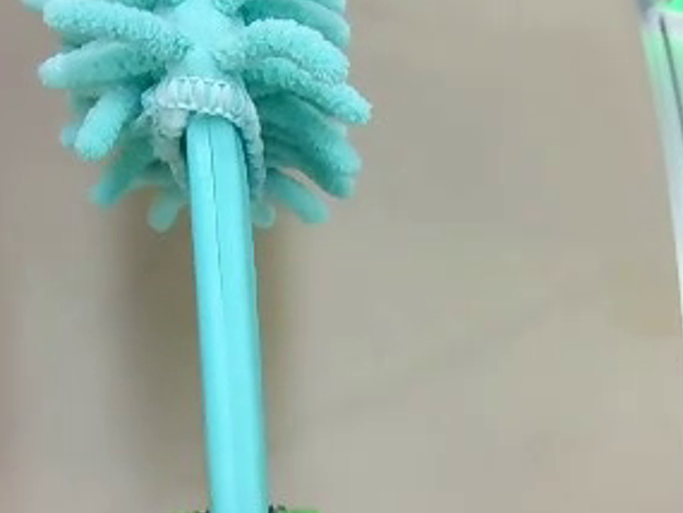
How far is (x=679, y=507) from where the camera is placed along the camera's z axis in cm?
38.9

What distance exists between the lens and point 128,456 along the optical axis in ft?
1.192

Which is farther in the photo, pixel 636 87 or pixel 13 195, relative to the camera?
pixel 636 87

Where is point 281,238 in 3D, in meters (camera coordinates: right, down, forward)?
(-0.028, -0.009, 0.413)

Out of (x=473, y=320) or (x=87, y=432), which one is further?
(x=473, y=320)

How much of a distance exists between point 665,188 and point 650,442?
0.457ft

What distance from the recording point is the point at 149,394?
0.375 meters

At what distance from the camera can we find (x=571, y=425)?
39.7 centimetres

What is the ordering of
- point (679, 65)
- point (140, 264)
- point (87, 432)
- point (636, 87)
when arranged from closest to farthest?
point (87, 432), point (140, 264), point (636, 87), point (679, 65)

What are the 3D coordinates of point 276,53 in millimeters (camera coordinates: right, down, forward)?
(-10, -35, 146)

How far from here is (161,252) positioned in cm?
40.2

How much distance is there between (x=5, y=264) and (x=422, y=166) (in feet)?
0.691

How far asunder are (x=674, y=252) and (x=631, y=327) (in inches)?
2.06

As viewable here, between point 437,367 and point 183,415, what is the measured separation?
11.8cm

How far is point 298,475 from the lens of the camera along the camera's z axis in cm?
37.1

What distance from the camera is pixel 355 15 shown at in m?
0.471

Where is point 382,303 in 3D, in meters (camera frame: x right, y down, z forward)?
(0.019, 0.022, 0.407)

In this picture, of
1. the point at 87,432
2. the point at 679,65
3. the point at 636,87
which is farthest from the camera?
the point at 679,65

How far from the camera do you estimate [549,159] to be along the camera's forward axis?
452mm

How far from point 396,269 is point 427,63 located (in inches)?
4.82

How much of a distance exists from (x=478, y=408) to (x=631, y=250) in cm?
12.2

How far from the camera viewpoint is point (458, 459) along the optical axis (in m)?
0.384
